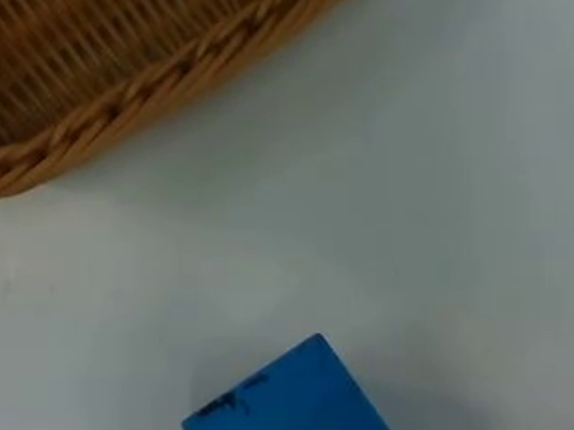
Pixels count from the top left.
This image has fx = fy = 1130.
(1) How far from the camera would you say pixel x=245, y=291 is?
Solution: 0.392 m
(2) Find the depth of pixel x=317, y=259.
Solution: 0.397 m
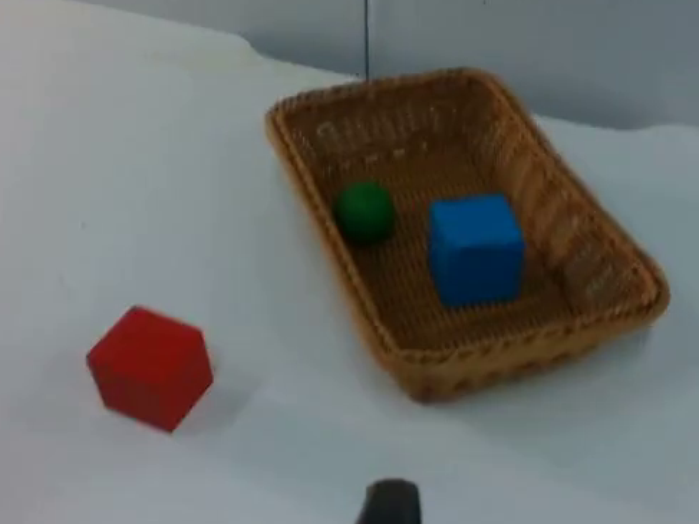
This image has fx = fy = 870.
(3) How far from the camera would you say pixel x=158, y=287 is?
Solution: 0.614 m
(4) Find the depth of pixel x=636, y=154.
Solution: 0.720 m
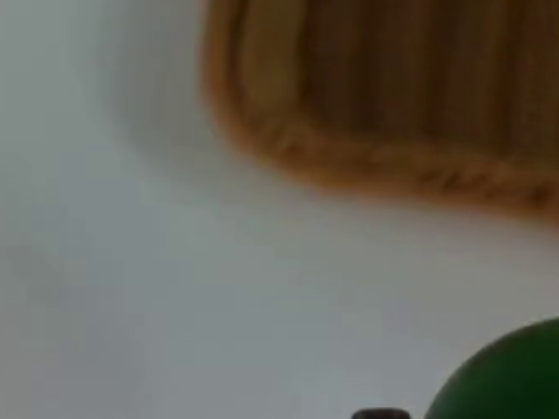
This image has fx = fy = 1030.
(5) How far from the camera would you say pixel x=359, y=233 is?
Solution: 0.345 m
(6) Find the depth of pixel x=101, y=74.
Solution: 0.349 m
